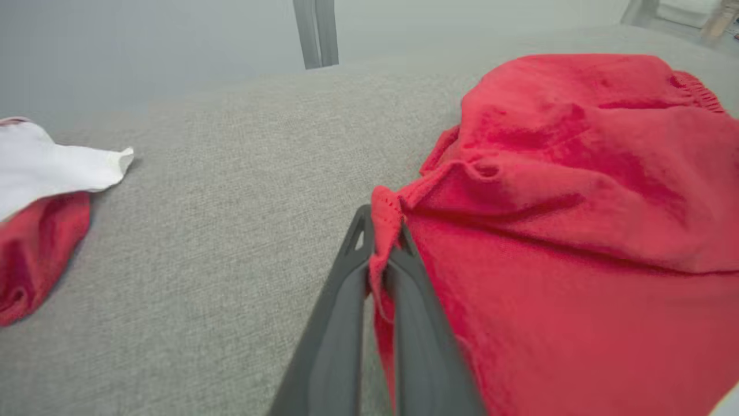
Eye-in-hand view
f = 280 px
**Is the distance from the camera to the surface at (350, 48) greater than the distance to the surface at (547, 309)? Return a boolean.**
true

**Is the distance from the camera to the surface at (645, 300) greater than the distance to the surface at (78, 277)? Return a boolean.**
false

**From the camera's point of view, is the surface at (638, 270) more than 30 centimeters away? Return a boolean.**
false

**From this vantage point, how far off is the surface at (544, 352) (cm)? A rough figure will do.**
11

